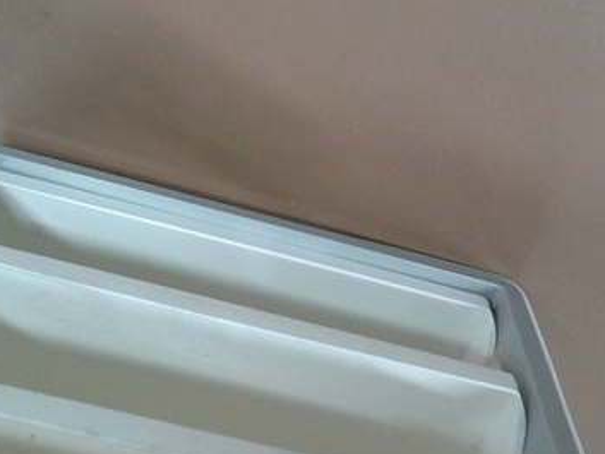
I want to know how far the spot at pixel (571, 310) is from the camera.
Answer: about 341mm
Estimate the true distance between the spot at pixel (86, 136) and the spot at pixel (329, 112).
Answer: about 119mm
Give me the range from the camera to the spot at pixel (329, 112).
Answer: about 310mm
